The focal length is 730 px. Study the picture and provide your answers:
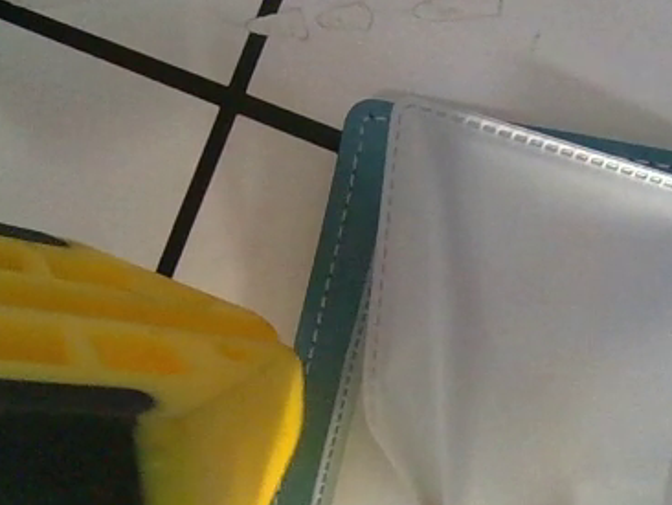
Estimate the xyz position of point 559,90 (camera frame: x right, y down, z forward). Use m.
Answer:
(0.036, -0.026, 0.115)

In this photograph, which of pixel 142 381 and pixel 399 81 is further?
pixel 399 81

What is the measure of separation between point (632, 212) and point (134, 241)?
0.301 ft

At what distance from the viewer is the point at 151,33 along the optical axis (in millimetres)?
147

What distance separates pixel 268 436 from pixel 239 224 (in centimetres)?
5.1

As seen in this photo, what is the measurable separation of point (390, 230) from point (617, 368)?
43mm

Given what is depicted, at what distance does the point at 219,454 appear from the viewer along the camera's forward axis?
8.1 centimetres

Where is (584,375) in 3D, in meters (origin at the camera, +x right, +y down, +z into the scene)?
(0.037, 0.019, 0.105)

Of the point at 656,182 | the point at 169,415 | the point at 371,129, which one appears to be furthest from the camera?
the point at 371,129

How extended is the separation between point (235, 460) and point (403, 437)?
0.131 ft

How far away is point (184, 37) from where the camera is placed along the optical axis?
0.473 ft

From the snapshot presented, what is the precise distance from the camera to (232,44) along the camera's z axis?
0.459ft

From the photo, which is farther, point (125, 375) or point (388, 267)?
point (388, 267)

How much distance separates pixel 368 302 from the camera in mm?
123

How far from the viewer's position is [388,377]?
12.0 cm

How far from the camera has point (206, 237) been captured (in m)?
0.138

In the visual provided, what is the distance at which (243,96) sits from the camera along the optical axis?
138mm

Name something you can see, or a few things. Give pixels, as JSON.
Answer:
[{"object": "clear sleeve", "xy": [553, 324]}]
